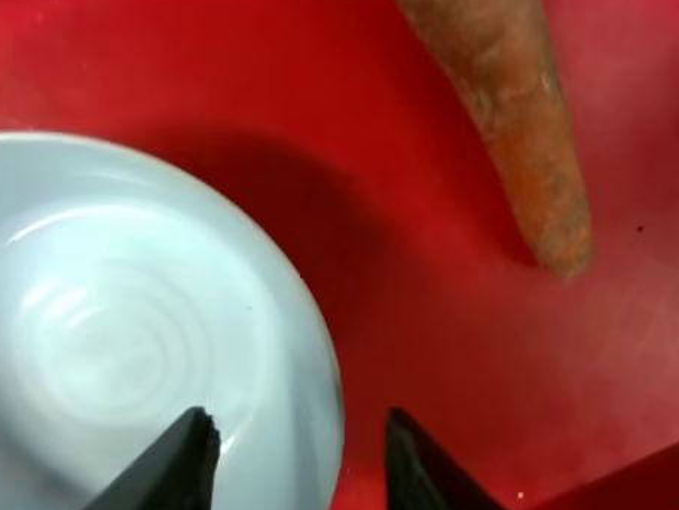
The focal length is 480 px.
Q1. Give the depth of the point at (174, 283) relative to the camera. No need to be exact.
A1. 0.12 metres

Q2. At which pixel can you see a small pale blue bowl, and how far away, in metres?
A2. (48, 335), 0.12 metres

